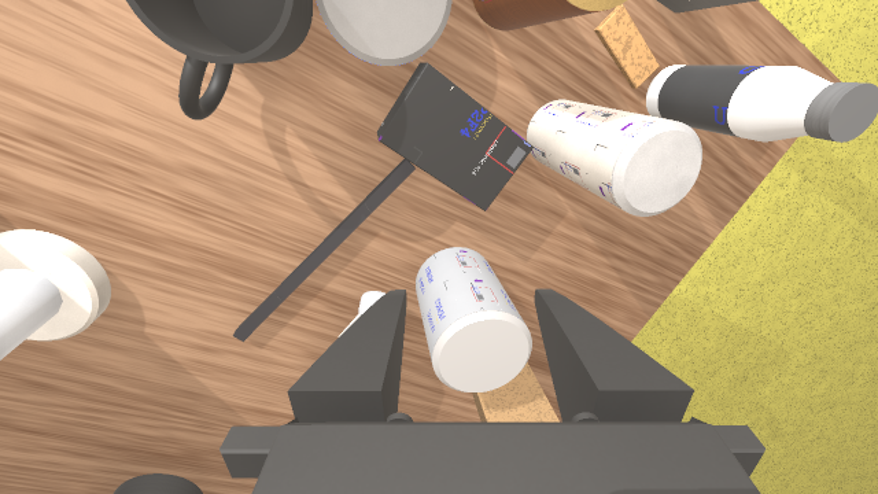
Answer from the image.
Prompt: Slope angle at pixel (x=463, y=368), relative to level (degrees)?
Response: Roughly 0 deg.

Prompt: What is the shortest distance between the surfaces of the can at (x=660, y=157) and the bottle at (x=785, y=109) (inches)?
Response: Roughly 2.2 inches.

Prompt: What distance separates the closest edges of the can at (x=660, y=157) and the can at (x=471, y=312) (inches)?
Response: Roughly 3.8 inches.

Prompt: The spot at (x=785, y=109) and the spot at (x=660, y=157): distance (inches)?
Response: Roughly 3.6 inches.

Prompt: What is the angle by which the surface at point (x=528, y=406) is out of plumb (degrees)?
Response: Roughly 0 deg.

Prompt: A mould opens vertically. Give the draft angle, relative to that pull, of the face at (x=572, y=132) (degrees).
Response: Roughly 0 deg.

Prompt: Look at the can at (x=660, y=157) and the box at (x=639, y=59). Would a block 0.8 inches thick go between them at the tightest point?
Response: Yes.

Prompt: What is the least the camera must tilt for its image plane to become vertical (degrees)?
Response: Roughly 63 deg.

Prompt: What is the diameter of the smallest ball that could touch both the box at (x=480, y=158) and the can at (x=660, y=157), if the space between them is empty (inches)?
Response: Roughly 0.3 inches.

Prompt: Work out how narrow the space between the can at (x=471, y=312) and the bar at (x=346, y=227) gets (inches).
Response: Roughly 2.7 inches.

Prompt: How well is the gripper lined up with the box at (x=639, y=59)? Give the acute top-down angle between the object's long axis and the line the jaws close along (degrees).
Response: Roughly 46 deg.

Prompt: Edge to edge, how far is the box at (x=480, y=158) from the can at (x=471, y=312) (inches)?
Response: Roughly 1.9 inches.

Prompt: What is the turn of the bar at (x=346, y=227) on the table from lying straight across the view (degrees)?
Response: Roughly 43 deg.

